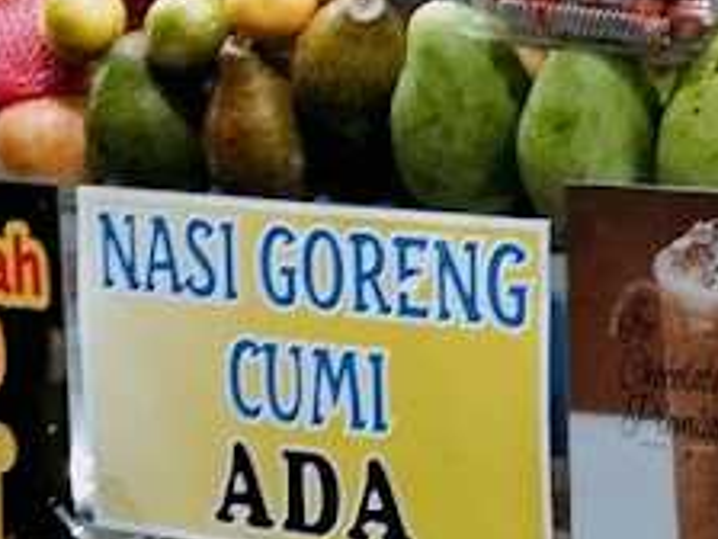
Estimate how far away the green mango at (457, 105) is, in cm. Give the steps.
Endpoints: (462, 4), (446, 211)
Actual size ~ 19.1 cm
Size in the image = sqrt((462 - 446)**2 + (211 - 4)**2) = 208 px
Focal length ~ 2770 px
Depth = focal length * actual size / size in the image = 2770 * 19.1 / 208 = 254.4 cm
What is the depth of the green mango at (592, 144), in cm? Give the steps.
Endpoints: (554, 49), (554, 221)
Actual size ~ 15.5 cm
Size in the image = 221 - 49 = 172 px
Depth = focal length * actual size / size in the image = 2770 * 15.5 / 172 = 249.6 cm
